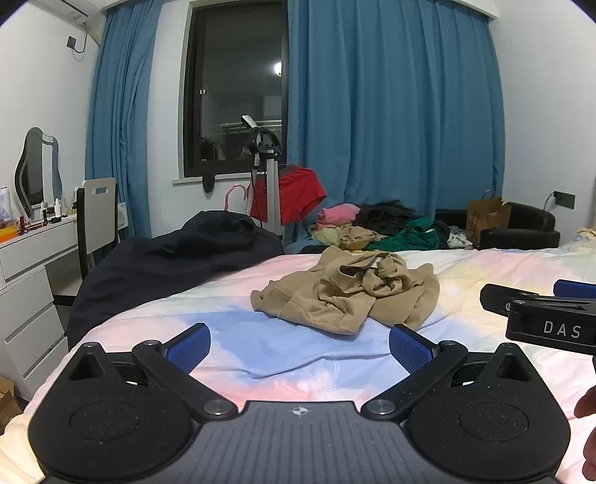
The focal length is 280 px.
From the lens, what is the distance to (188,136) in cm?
175.9

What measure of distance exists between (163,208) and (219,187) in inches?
17.96

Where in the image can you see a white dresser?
(34, 283)

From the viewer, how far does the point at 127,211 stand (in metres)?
1.697

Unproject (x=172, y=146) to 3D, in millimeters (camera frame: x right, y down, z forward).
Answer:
(-890, -769, 1719)

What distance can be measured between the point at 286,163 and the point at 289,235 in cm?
43.8

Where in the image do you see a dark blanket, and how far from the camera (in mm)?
(168, 261), 531 mm

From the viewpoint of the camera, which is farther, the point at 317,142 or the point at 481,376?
the point at 317,142

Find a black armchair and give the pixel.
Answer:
(522, 227)

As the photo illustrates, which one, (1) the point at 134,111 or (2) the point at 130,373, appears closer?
(2) the point at 130,373

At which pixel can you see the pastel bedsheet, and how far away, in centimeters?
(283,357), 35.6 centimeters

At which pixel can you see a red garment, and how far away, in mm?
[298, 197], 1339 mm

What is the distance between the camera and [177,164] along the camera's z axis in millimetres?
1752

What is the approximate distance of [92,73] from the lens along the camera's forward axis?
1.381 m

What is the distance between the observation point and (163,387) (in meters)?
0.066

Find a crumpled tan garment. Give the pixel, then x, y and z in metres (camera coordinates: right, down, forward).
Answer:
(346, 294), at (0.078, 0.062, 0.427)

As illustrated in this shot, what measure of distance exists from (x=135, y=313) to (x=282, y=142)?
1522 mm

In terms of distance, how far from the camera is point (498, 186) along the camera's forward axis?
168.7 centimetres

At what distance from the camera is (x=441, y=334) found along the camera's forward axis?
401 millimetres

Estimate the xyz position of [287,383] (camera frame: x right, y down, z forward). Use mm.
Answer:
(-13, 159, 317)

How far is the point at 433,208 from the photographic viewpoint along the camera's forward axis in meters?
1.705

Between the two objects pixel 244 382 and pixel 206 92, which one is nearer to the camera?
pixel 244 382

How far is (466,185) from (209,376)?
6.699 feet
